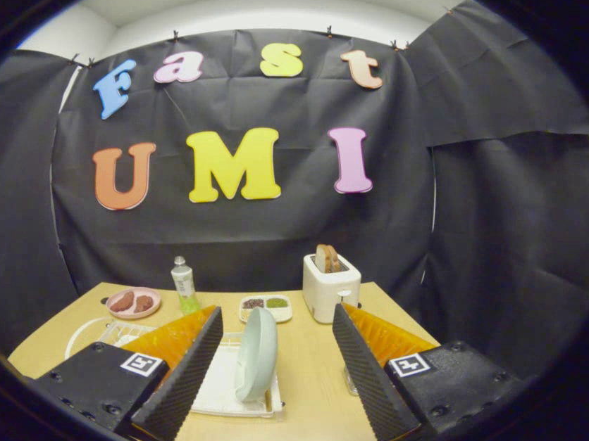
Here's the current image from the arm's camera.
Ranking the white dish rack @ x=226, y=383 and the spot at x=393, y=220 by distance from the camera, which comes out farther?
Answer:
The spot at x=393, y=220
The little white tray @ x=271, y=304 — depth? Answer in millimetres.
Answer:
Approx. 676 millimetres
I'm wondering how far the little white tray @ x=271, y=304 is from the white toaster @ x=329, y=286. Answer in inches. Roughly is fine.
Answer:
Approx. 9 inches
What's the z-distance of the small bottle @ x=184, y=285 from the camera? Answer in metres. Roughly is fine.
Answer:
Approx. 0.58 metres
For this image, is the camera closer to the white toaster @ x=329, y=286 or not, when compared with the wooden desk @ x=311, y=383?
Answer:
No
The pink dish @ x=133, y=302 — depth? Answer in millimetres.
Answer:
Approx. 568 millimetres
